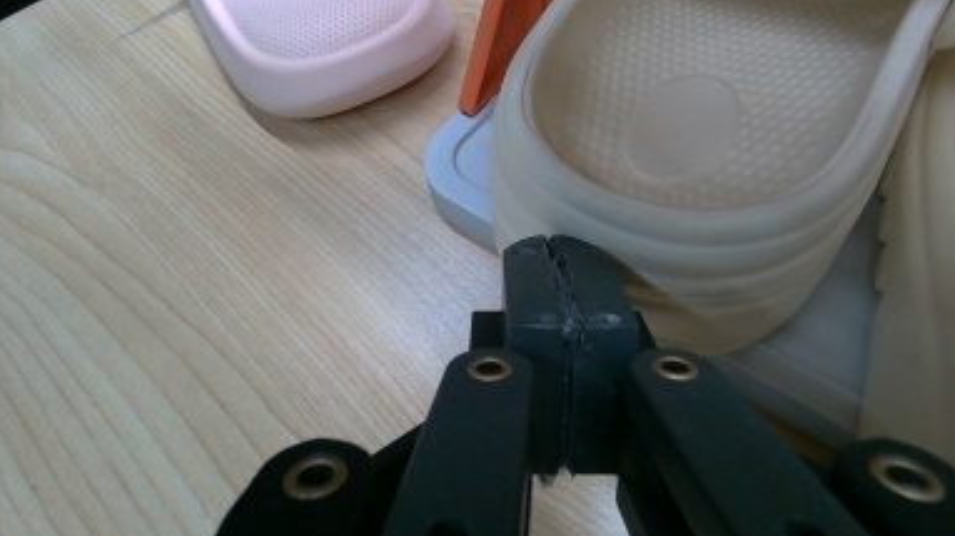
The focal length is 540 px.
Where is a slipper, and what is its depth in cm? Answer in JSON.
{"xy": [709, 86], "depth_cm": 13.1}
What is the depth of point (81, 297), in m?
0.17
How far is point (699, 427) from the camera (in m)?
0.06
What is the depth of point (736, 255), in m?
0.10
